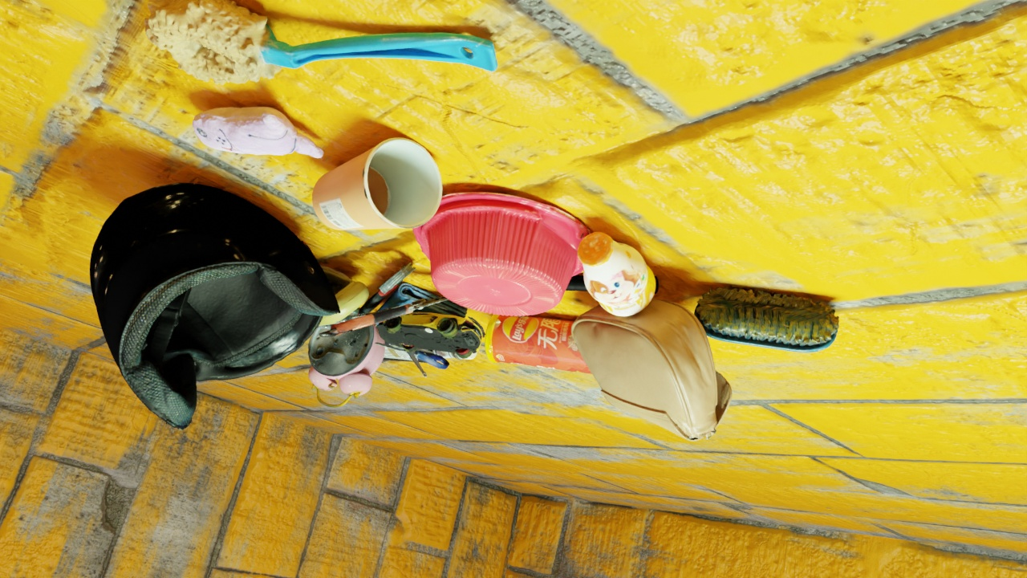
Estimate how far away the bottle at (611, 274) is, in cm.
72.8
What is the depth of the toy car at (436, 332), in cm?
100.7
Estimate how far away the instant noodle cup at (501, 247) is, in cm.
75.9
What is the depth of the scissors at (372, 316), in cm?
102.7
